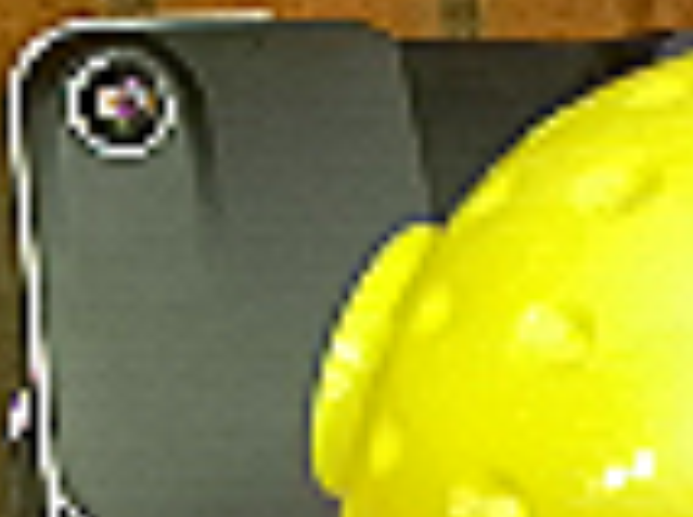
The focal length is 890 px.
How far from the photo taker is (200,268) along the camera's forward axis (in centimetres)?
46.2

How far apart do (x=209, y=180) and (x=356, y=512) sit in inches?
15.08

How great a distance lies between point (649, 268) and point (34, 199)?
0.404 metres

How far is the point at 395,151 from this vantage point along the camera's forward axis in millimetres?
510

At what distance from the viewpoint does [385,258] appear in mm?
117

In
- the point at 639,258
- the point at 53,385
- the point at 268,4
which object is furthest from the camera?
the point at 268,4

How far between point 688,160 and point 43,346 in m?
0.386

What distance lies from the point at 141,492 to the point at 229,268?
0.125m

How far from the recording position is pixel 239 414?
1.465 feet

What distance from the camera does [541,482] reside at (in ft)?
0.285

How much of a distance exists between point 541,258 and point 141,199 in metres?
0.390

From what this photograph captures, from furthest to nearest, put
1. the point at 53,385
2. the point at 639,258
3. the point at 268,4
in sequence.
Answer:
the point at 268,4 > the point at 53,385 > the point at 639,258

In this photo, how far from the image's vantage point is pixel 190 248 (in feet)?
1.520

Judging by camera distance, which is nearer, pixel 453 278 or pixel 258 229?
pixel 453 278

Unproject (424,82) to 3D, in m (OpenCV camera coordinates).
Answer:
(0.048, -0.111, 0.580)

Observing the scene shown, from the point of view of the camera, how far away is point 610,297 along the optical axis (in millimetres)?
88

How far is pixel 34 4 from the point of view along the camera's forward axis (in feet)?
2.421

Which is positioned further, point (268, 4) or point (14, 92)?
point (268, 4)

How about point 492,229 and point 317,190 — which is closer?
point 492,229

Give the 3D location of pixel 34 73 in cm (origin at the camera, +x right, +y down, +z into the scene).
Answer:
(-16.2, -9.6, 45.4)

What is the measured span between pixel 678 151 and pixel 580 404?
0.028 metres

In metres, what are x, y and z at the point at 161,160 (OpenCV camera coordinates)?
(-0.099, -0.052, 0.467)

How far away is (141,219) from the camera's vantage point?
458mm
